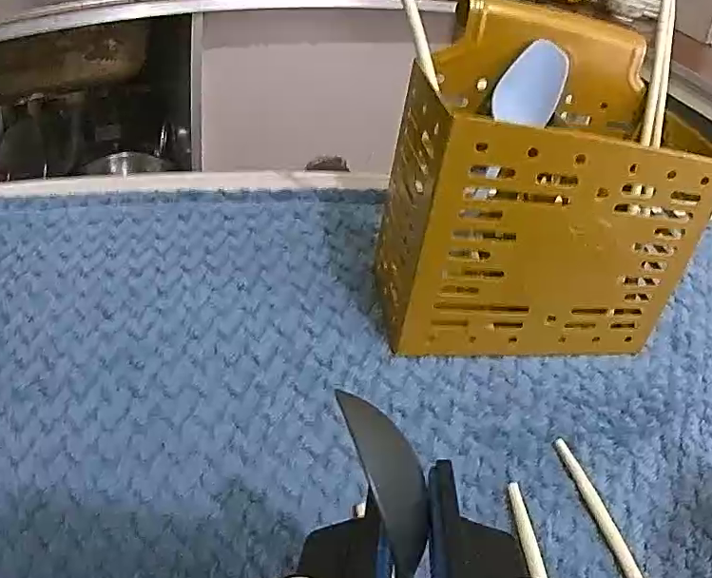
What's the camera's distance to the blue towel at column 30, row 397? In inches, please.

Depth: 9.5 in.

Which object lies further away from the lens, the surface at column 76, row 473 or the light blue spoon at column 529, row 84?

The light blue spoon at column 529, row 84 is further away.

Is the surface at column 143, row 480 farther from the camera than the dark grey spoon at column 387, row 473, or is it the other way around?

The surface at column 143, row 480, by depth.

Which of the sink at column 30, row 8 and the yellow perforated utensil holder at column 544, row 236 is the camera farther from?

The sink.

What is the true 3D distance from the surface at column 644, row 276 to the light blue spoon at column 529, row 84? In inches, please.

Roughly 4.5 in.

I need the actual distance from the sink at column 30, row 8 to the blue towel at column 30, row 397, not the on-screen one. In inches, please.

approx 36.8 in

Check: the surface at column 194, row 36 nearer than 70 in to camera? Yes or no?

yes

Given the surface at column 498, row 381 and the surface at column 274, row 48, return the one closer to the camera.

The surface at column 498, row 381 is the nearer one.

